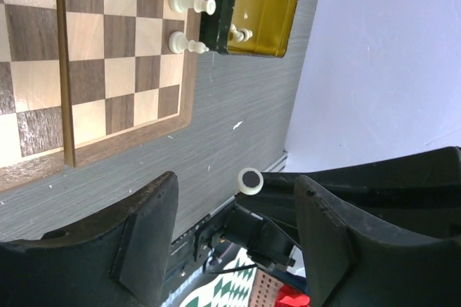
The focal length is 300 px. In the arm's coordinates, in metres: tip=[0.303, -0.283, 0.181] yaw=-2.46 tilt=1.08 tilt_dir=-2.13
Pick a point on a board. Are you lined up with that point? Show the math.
Board: at (128, 79)
Going straight down, the gripper lands at: (59, 112)
Error right in the picture ~ 0.061 m
Error up in the picture ~ 0.003 m
Picture right, in the arm's axes = (cos(yaw), sin(yaw)) = (cos(-2.46), sin(-2.46)) = (-0.777, -0.630)
Picture up, in the arm's axes = (-sin(yaw), cos(yaw)) = (0.630, -0.777)
Move = error right * picture right + error up * picture up = 0.061 * (-0.777, -0.630) + 0.003 * (0.630, -0.777) = (-0.046, -0.041) m
Target = tip + move = (0.303, -0.283) + (-0.046, -0.041) = (0.257, -0.324) m
Distance to move = sqrt((-0.046)**2 + (-0.041)**2) = 0.062 m
Lined up (within 0.02 m)? 0.062 >= 0.02, so no
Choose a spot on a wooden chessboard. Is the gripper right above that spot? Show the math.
Wooden chessboard: at (69, 83)
Going straight down, the gripper lands at: (59, 112)
Error right in the picture ~ 0.012 m
Error up in the picture ~ 0.017 m
Picture right, in the arm's axes = (cos(yaw), sin(yaw)) = (cos(-2.46), sin(-2.46)) = (-0.777, -0.630)
Picture up, in the arm's axes = (-sin(yaw), cos(yaw)) = (0.630, -0.777)
Move = error right * picture right + error up * picture up = 0.012 * (-0.777, -0.630) + 0.017 * (0.630, -0.777) = (0.001, -0.021) m
Target = tip + move = (0.303, -0.283) + (0.001, -0.021) = (0.304, -0.304) m
Distance to move = sqrt(0.001**2 + (-0.021)**2) = 0.021 m
Lined up (within 0.02 m)? 0.021 >= 0.02, so no
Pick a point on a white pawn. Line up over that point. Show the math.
White pawn: at (180, 43)
Going straight down, the gripper lands at: (59, 112)
Error right in the picture ~ 0.117 m
Error up in the picture ~ 0.019 m
Picture right, in the arm's axes = (cos(yaw), sin(yaw)) = (cos(-2.46), sin(-2.46)) = (-0.777, -0.630)
Picture up, in the arm's axes = (-sin(yaw), cos(yaw)) = (0.630, -0.777)
Move = error right * picture right + error up * picture up = 0.117 * (-0.777, -0.630) + 0.019 * (0.630, -0.777) = (-0.079, -0.088) m
Target = tip + move = (0.303, -0.283) + (-0.079, -0.088) = (0.224, -0.371) m
Distance to move = sqrt((-0.079)**2 + (-0.088)**2) = 0.118 m
Lined up before moving (within 0.02 m)? 0.118 >= 0.02, so no
